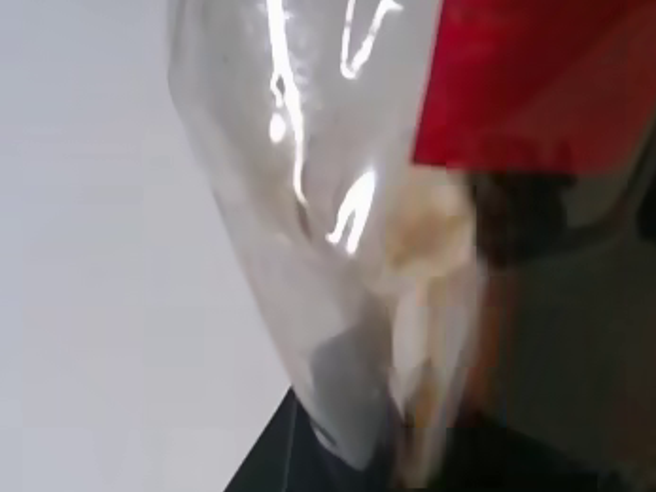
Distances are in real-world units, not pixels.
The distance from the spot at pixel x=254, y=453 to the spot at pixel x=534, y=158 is four centimetres.
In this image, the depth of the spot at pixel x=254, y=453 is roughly eight centimetres.
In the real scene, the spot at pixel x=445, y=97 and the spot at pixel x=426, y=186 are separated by one centimetre, point to point.
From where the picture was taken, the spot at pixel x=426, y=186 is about seven centimetres away.
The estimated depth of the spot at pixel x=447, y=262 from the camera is seven centimetres.
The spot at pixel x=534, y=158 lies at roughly six centimetres from the camera.
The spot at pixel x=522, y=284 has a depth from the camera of seven centimetres.
